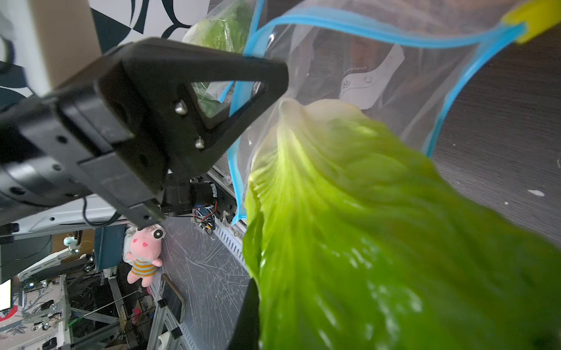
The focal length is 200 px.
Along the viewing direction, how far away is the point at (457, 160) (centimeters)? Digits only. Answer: 23.0
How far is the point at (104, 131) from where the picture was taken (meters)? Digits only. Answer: 0.079
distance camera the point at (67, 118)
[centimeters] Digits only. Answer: 7.3
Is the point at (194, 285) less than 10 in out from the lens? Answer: no
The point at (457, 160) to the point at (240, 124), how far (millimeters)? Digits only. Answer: 263
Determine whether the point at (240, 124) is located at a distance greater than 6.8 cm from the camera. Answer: yes
